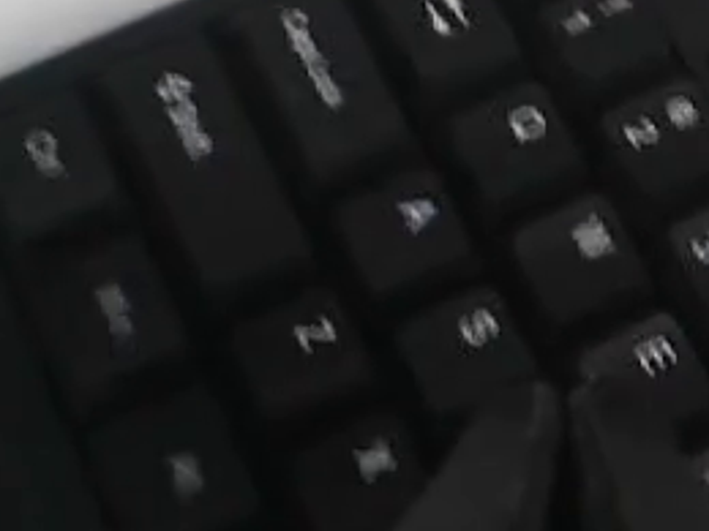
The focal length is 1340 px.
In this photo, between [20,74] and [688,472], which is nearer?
[688,472]

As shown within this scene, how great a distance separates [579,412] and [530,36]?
0.286 feet

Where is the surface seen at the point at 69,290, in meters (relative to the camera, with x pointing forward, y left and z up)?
(0.181, 0.036, -0.003)

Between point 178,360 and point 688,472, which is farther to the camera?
point 178,360

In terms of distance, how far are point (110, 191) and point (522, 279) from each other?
5.5 centimetres

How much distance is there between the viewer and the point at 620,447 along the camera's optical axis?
0.100 m

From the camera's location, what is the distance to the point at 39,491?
0.583ft

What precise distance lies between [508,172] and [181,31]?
50 mm

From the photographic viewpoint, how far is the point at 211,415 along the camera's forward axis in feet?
0.572

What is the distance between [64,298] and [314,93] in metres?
0.041

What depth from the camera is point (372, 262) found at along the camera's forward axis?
176 millimetres

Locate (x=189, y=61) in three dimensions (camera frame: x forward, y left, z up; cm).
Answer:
(18.6, 2.2, 2.8)

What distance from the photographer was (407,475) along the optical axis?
169mm

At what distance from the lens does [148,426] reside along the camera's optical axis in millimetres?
175

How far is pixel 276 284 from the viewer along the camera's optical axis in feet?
0.582

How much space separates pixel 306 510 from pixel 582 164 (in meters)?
0.056

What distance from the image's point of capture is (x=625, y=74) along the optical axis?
0.588ft

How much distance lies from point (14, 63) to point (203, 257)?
5.1cm

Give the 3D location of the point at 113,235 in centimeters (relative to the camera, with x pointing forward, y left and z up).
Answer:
(18.1, 3.1, 0.4)

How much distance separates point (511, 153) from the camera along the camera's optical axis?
0.177 meters
